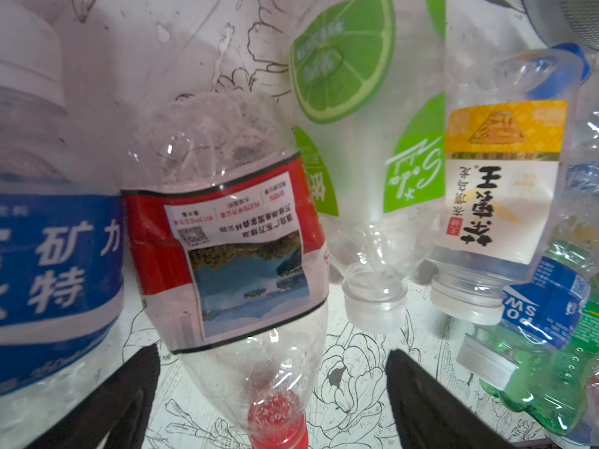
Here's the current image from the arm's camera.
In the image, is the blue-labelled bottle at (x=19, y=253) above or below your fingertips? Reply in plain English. The blue-labelled bottle at (x=19, y=253) appears above the fingertips in the image.
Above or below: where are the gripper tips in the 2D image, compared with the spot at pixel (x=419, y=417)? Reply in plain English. In the 2D image, the gripper tips are above the spot at pixel (x=419, y=417).
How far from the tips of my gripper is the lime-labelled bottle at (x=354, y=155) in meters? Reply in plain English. The gap is 0.078 metres.
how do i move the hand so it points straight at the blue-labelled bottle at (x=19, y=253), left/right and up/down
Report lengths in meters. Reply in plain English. The move is 0.059 metres to the left and 0.055 metres up.
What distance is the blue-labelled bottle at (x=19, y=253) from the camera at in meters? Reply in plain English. Approximately 0.058 metres.
